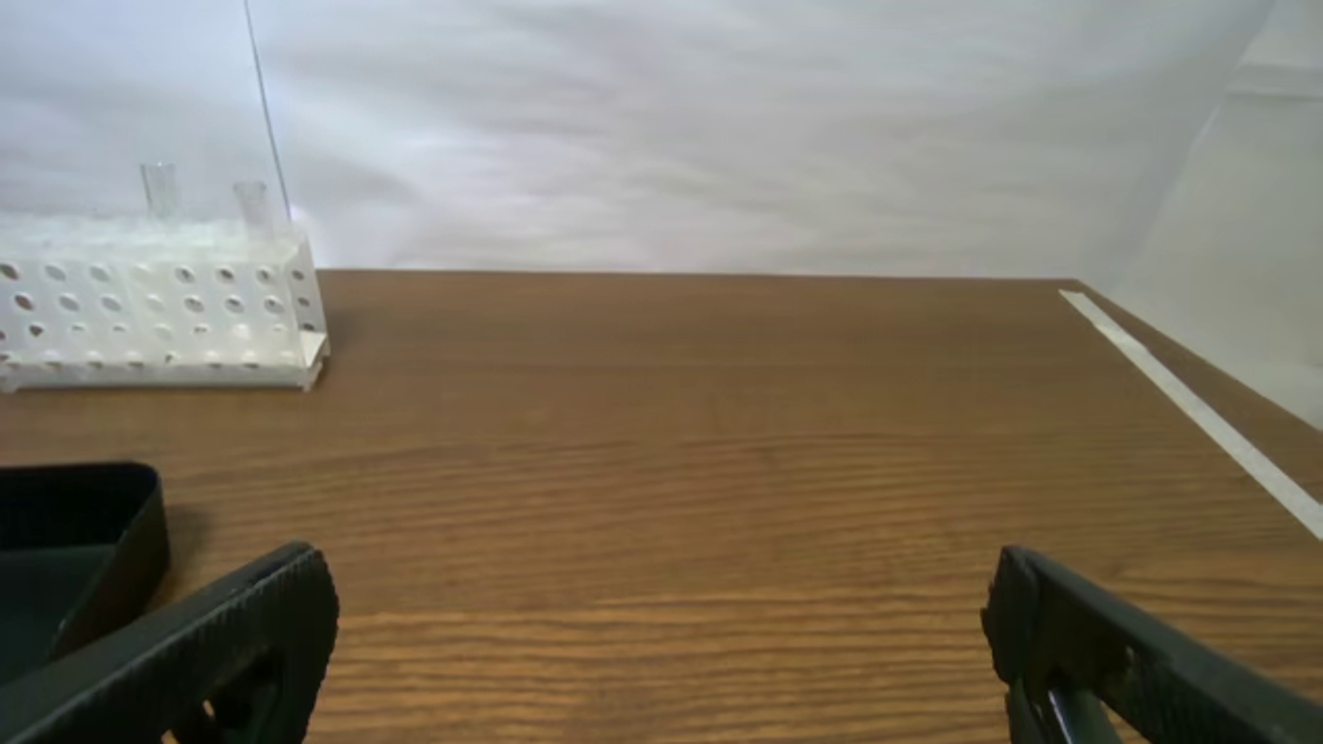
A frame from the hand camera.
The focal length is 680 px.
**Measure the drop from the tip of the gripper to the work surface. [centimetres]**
about 17.5 cm

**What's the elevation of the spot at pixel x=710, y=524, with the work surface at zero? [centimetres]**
about 0.0 cm

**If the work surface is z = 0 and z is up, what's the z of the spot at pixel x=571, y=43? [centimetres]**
about 19.3 cm

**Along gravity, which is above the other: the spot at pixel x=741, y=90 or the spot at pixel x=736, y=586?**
the spot at pixel x=741, y=90

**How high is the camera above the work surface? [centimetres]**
about 25.1 cm

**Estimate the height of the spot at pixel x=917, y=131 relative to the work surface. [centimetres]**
about 14.2 cm

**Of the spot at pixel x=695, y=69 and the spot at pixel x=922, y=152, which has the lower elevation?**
the spot at pixel x=922, y=152

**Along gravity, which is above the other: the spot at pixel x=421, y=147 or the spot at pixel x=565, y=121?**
the spot at pixel x=565, y=121

